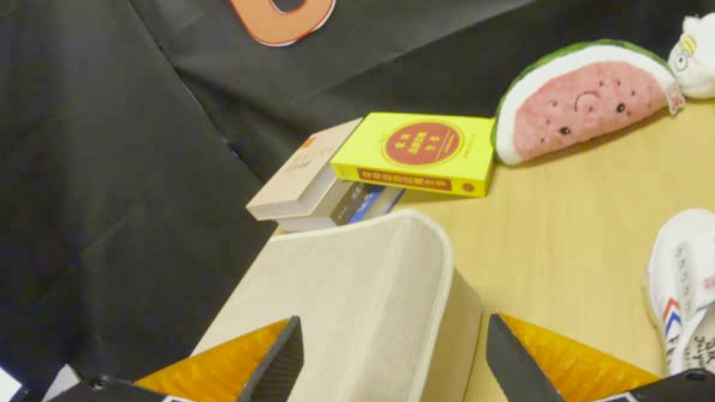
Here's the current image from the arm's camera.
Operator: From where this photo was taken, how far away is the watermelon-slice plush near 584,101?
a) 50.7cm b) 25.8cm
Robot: a)
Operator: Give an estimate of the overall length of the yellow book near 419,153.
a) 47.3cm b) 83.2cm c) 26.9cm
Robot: c)
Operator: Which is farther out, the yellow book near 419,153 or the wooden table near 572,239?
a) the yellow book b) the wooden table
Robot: a)
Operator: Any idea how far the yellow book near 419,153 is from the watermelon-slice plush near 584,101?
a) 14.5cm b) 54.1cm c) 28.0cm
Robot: c)
